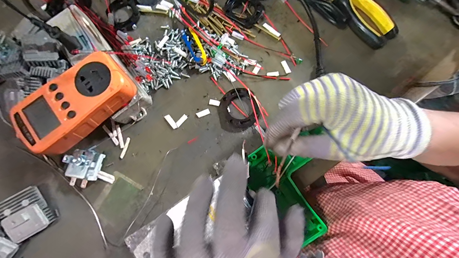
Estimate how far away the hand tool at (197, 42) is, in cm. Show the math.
Opposite edges: (183, 30), (202, 65)
Real size across the view ≈ 6.0 cm
Apparent size = √((202 - 183)² + (65 - 30)²) = 40 px
Focal length ≈ 190 px
Depth = focal length × real size / apparent size = 190 × 6.0 / 40 = 28.5 cm
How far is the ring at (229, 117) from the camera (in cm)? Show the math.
Opposite edges: (238, 87), (238, 132)
Real size across the view ≈ 6.3 cm
Apparent size = 132 - 87 = 45 px
Depth = focal length × real size / apparent size = 190 × 6.3 / 45 = 26.6 cm
